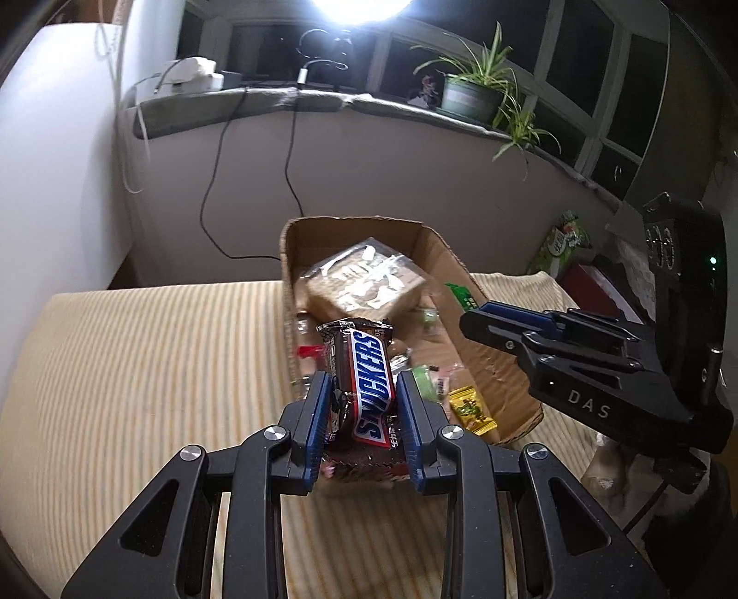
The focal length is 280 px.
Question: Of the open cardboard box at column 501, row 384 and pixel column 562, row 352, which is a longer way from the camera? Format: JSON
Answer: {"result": "open cardboard box at column 501, row 384"}

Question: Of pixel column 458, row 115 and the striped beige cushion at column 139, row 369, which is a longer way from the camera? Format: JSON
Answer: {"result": "pixel column 458, row 115"}

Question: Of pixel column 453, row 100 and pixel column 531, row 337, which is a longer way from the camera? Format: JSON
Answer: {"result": "pixel column 453, row 100"}

